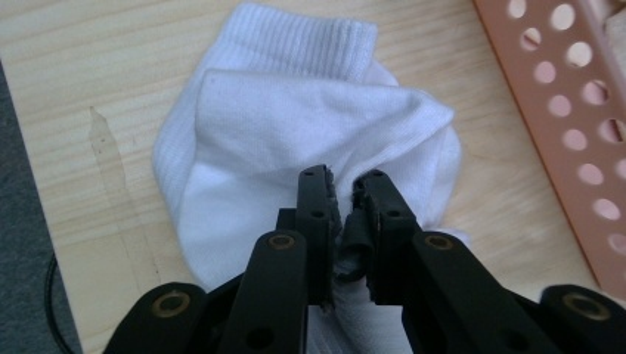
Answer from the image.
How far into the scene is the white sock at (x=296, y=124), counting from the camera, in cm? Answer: Approximately 11.3 cm
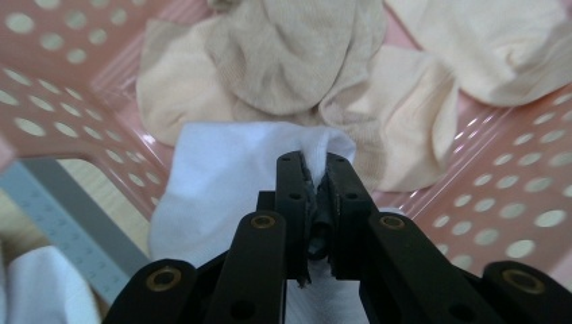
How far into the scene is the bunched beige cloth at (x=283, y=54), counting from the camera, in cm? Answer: Approximately 14.8 cm
